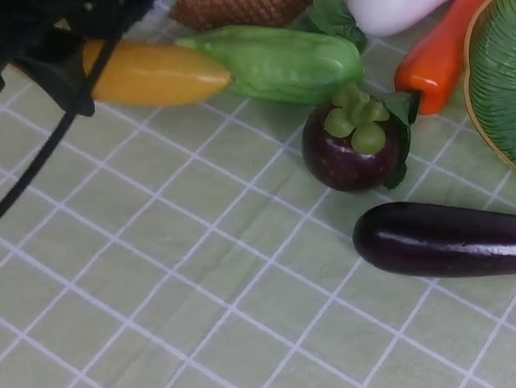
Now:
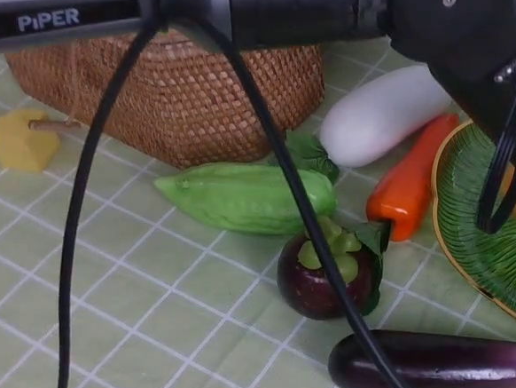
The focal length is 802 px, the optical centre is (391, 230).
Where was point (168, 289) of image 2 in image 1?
[191, 156]
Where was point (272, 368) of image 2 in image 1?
[296, 237]
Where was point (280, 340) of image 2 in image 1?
[304, 210]
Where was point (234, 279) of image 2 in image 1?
[258, 148]
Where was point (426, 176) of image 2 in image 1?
[458, 47]
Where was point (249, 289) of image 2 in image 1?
[273, 158]
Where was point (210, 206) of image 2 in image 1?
[234, 70]
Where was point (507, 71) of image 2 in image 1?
moved
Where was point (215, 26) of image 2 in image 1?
moved
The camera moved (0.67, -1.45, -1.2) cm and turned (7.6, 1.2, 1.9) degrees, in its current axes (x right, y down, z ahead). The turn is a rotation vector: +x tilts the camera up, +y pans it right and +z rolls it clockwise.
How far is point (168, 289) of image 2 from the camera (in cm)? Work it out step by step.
Same point in image 1: (191, 156)
Lens distortion: small
With the camera's turn undone = (191, 156) rotated by (-7.6, -1.2, -1.9) degrees = (173, 269)
Parallax in y = 269 − 289 = -20 px
Pixels from centre = 269 − 230 = 39 px
Depth = (focal length × move down − pixels from centre × move ahead) / parallax = (802 × (-1.45) − 39 × (-1.2)) / (-20) = (-1162.9 − (-46.8)) / (-20) = -1116.1 / (-20) = 55.8 cm
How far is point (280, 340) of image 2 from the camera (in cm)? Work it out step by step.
Same point in image 1: (304, 210)
Lens distortion: small
With the camera's turn undone = (304, 210) rotated by (-7.6, -1.2, -1.9) degrees = (288, 320)
Parallax in y = 320 − 340 = -20 px
Pixels from centre = 320 − 230 = 90 px
Depth = (focal length × move down − pixels from centre × move ahead) / parallax = (802 × (-1.45) − 90 × (-1.2)) / (-20) = (-1162.9 − (-108)) / (-20) = -1054.9 / (-20) = 52.7 cm
